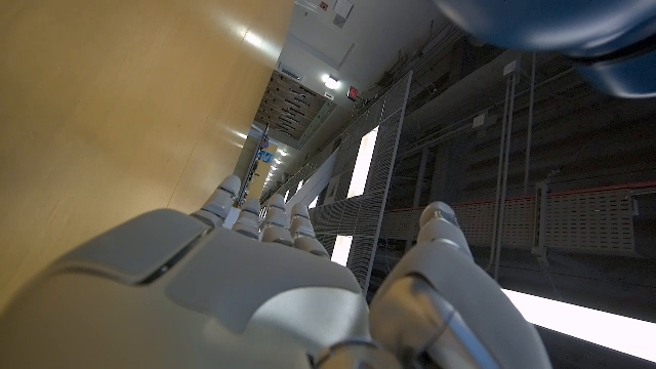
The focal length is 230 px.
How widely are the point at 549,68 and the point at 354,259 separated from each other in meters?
3.080

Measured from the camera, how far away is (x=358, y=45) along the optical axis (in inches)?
187.85

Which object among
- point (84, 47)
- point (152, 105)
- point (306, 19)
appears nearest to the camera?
point (84, 47)

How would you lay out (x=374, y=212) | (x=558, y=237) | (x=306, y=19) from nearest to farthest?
(x=558, y=237), (x=374, y=212), (x=306, y=19)

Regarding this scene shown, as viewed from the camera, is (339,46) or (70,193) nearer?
(70,193)

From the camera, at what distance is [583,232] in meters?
1.301

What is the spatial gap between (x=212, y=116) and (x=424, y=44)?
536.5 centimetres

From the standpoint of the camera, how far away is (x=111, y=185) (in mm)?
215

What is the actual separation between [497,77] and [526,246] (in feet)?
6.914

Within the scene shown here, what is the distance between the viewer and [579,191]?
1.375 metres

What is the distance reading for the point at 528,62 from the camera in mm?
2431

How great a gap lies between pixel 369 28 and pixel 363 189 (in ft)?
9.956

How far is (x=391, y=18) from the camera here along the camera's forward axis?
14.065ft

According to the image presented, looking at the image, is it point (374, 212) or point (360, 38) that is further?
point (360, 38)

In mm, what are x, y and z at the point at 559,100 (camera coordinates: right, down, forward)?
(2869, -1004, 2767)

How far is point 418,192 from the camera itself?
12.050 ft

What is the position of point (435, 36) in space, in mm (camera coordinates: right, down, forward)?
(2179, -2778, 4441)

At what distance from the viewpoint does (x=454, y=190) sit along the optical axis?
3.336m

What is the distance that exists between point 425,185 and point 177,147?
12.820ft

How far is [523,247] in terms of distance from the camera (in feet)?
5.140

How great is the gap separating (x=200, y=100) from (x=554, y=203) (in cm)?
203.1

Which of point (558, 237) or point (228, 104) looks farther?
point (558, 237)

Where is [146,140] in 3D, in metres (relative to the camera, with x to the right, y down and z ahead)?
(-0.192, -0.049, 0.246)
